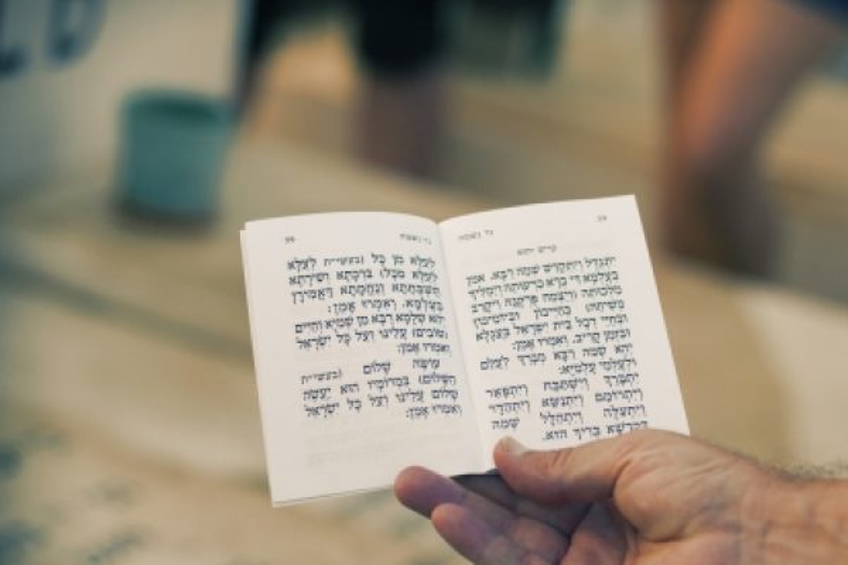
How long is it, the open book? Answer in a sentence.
I make the open book about 151 millimeters.

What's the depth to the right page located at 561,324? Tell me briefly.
Estimated at 666 millimeters.

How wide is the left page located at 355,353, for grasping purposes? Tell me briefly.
About 74 millimeters.

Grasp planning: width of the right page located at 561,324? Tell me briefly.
About 76 millimeters.

